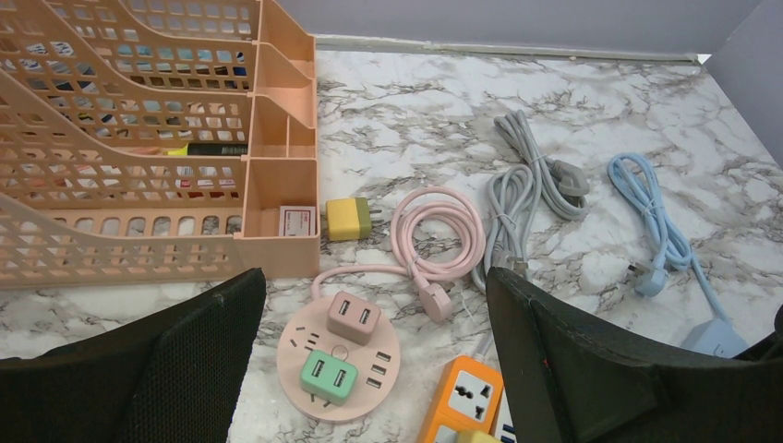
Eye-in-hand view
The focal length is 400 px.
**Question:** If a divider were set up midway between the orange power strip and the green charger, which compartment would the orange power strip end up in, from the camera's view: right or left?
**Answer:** right

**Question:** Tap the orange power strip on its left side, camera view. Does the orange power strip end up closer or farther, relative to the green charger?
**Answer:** farther

